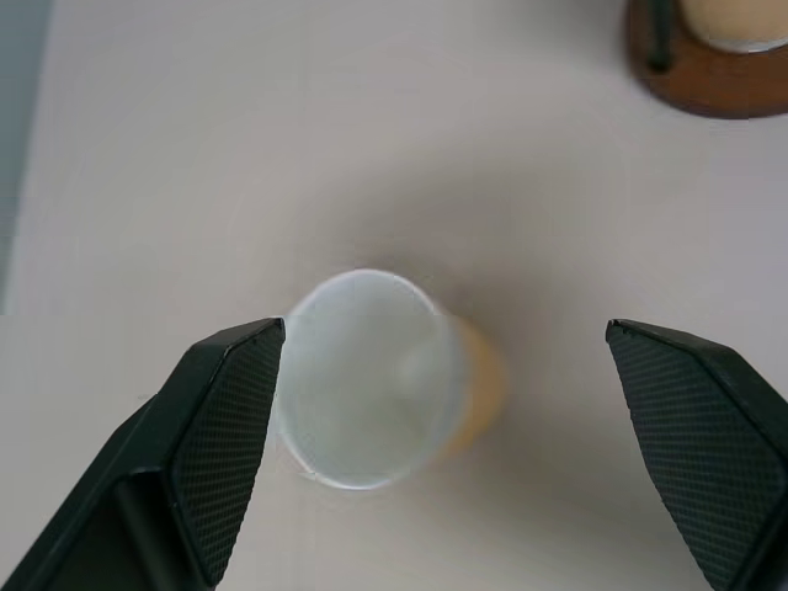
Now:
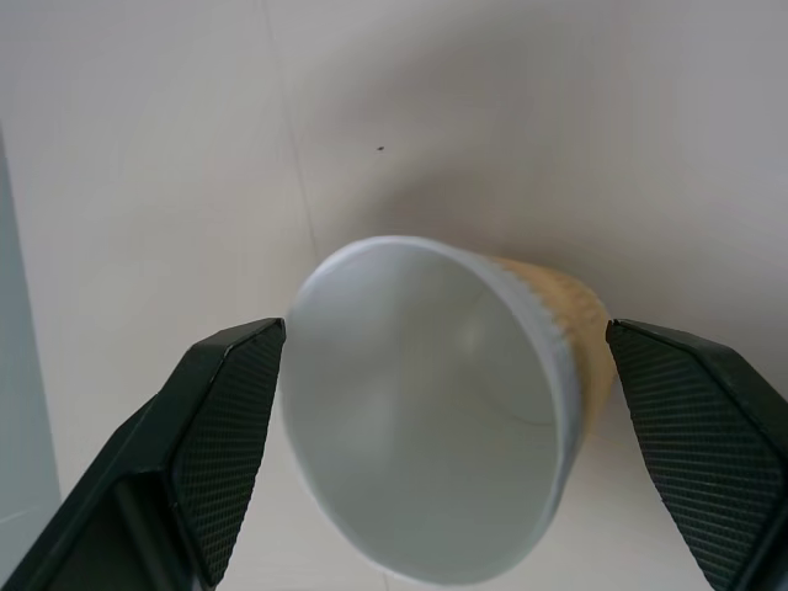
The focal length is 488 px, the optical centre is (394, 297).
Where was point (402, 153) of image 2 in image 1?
[370, 234]
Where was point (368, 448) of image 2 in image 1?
[313, 409]
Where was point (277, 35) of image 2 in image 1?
[295, 134]
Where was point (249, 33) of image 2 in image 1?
[273, 128]
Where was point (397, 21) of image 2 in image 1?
[384, 146]
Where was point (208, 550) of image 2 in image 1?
on the gripper
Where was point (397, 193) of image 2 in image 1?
[361, 262]
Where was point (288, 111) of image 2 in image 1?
[290, 188]
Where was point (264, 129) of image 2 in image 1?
[267, 197]
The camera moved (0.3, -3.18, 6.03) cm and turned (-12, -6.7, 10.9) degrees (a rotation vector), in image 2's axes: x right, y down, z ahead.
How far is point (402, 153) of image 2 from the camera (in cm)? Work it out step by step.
In image 1: (370, 234)
Lens distortion: small
Corrected for the turn = (370, 234) rotated by (12, 6.7, -10.9) degrees = (405, 127)
Parallax in y = 127 - 153 = -26 px
Pixels from centre = 127 - 297 = -170 px
Depth = (focal length * move down - pixels from centre * move ahead) / parallax = (488 * (-3.18) - (-170) * 6.03) / (-26) = (-1551.84 - (-1025.1)) / (-26) = -526.74 / (-26) = 20.3 cm
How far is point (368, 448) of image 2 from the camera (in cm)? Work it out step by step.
In image 1: (313, 409)
Lens distortion: small
Corrected for the turn = (313, 409) rotated by (12, 6.7, -10.9) degrees = (384, 312)
Parallax in y = 312 - 448 = -136 px
Pixels from centre = 312 - 297 = 15 px
Depth = (focal length * move down - pixels from centre * move ahead) / parallax = (488 * (-3.18) - 15 * 6.03) / (-136) = (-1551.84 - 90.45) / (-136) = -1642.29 / (-136) = 12.1 cm
